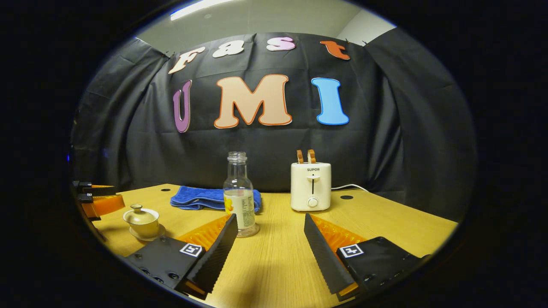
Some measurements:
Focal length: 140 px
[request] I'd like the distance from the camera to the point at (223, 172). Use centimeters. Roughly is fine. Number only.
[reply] 64
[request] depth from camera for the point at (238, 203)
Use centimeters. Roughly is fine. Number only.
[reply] 23
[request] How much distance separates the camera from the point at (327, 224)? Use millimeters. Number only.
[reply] 112
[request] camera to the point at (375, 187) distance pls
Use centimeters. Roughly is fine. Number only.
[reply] 54
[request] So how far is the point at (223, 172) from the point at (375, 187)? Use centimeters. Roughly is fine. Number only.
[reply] 76
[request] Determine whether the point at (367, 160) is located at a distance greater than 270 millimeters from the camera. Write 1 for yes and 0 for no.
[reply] 1
